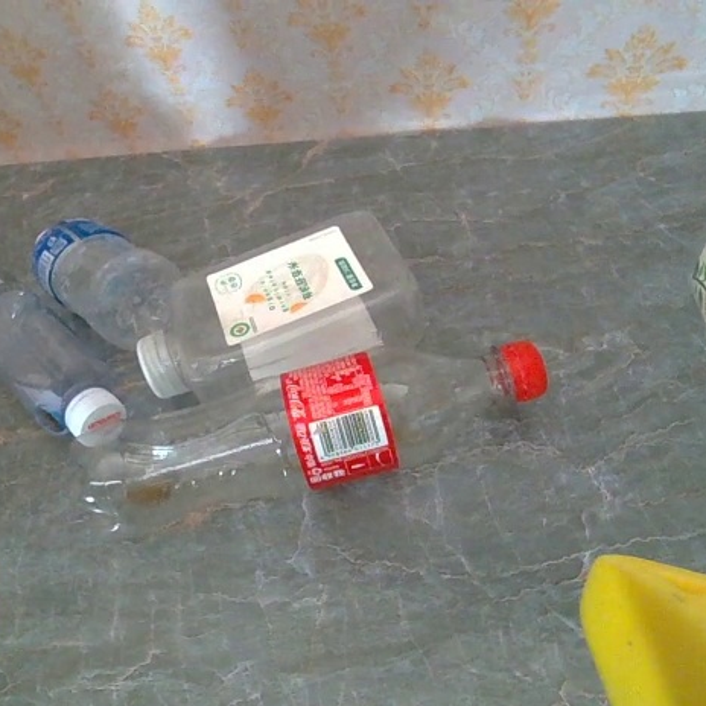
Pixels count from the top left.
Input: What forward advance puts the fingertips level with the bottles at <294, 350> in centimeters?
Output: 22.6 cm.
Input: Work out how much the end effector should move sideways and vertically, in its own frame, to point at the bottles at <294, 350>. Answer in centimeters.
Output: 0.5 cm right, 6.5 cm down.
